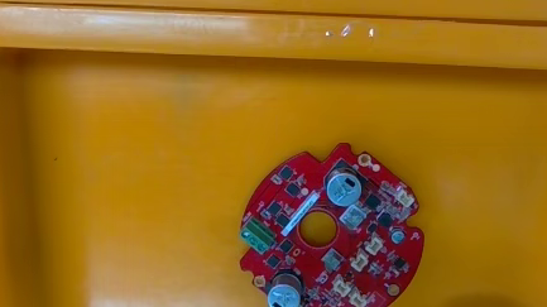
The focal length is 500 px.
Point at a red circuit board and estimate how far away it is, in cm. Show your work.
Location: (372, 252)
Endpoints: (264, 181), (402, 292)
Span in the image = √((402 - 264)² + (292 - 181)²) = 177 px
Real span ≈ 9.1 cm
Depth = focal length · real span / span in the image = 500 · 9.1 / 177 = 25.7 cm
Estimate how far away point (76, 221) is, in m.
0.26
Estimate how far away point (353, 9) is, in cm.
17.3
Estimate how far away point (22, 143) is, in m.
0.24
